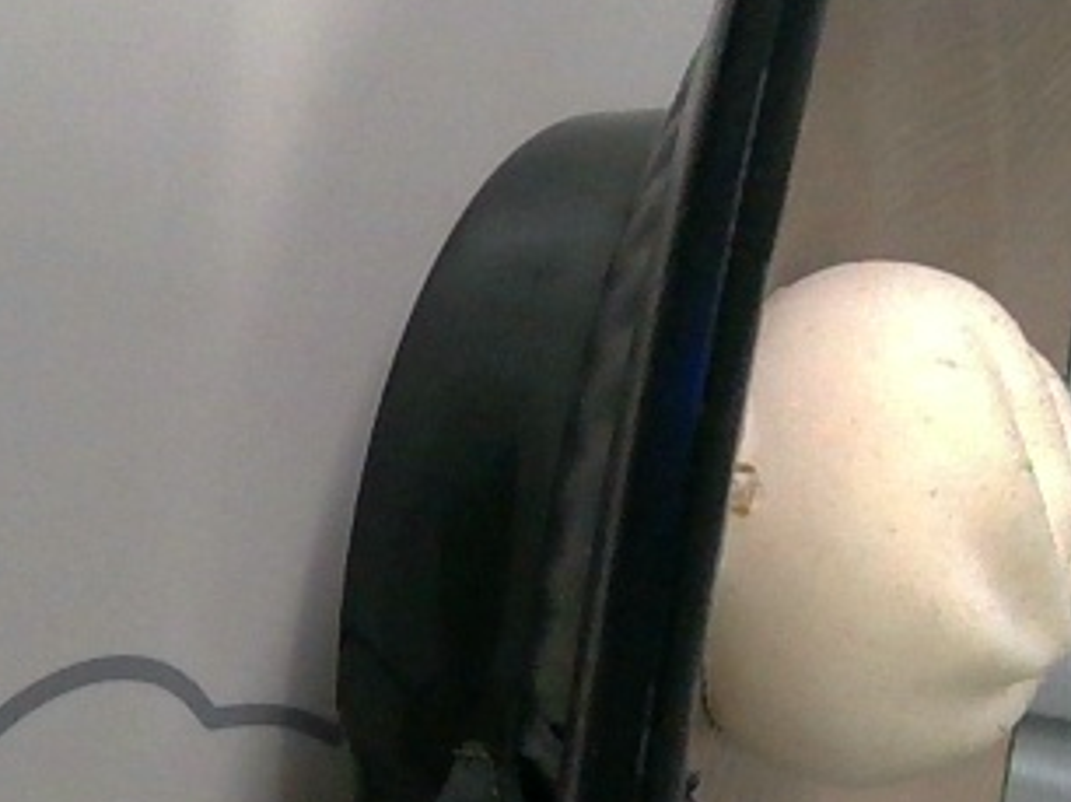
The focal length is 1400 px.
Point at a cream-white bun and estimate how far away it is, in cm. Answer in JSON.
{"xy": [918, 502], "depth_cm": 12.6}
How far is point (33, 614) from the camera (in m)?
0.114
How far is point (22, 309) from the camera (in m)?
0.112
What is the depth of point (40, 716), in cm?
11.5
